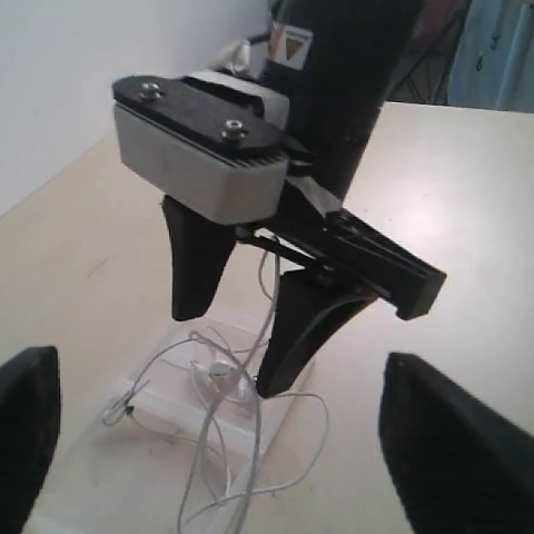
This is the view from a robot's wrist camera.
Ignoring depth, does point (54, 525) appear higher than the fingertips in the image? nope
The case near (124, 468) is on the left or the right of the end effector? left
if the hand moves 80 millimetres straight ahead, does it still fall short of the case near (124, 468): yep
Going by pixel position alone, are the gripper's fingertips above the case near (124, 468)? yep
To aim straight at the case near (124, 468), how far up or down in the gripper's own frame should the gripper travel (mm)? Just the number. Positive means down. +166
